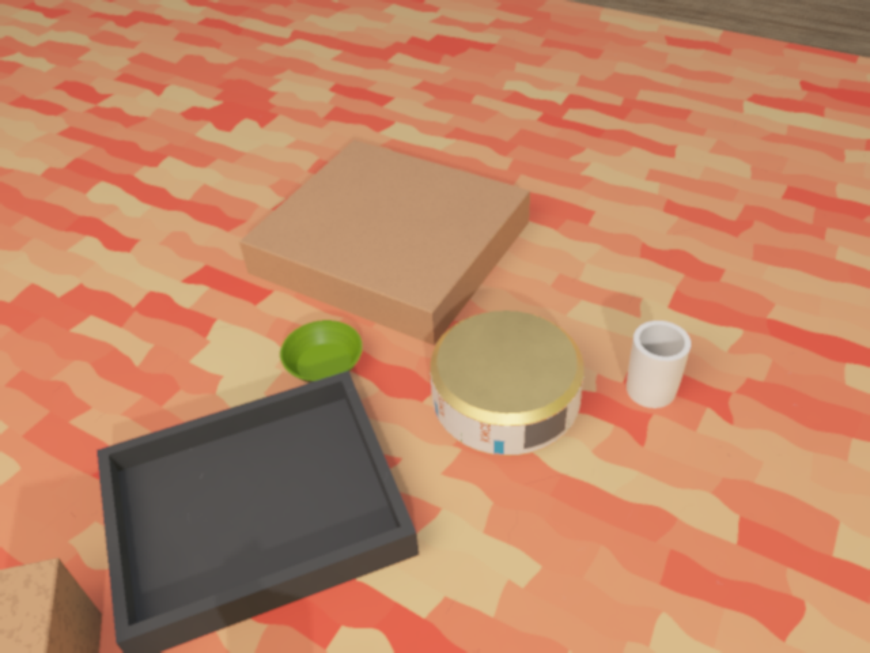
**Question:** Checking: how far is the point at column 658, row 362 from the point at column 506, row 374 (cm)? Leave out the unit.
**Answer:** 8.2

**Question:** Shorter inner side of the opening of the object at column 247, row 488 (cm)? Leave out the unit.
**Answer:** 10.1

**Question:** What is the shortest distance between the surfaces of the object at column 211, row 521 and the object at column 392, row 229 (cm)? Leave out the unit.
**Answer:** 5.6

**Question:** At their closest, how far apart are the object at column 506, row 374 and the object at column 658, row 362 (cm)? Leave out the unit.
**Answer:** 2.8

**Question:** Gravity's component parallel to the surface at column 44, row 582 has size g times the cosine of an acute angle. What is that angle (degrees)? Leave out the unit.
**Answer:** 90

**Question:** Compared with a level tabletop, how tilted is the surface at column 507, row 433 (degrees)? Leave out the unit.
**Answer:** 90

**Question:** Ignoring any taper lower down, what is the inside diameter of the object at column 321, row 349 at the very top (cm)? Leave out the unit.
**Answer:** 4.7

